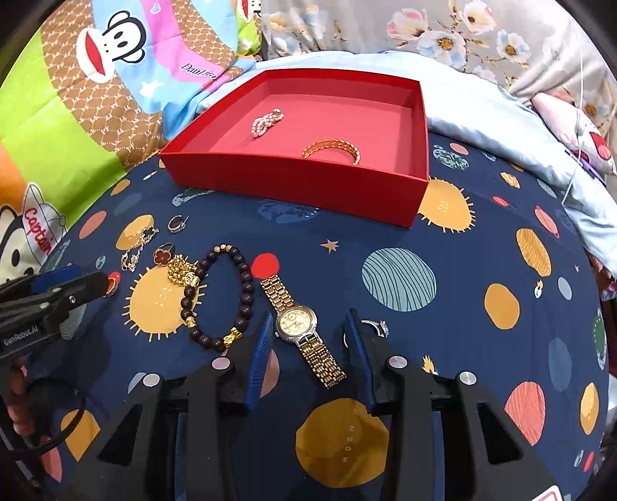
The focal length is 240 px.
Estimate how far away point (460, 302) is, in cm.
13.0
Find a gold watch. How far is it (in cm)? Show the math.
Position in the image: (296, 320)
Endpoints: (289, 342), (316, 316)
Size in the image = √((316 − 289)² + (342 − 316)²) = 37 px
Actual size ≈ 2.0 cm
Depth = focal length × actual size / size in the image = 240 × 2.0 / 37 = 13.0 cm
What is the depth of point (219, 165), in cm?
17.6
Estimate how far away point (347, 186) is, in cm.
15.6
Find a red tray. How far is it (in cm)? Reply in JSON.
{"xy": [376, 112], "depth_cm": 27.1}
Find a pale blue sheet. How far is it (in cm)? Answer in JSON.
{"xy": [467, 108], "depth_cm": 34.4}
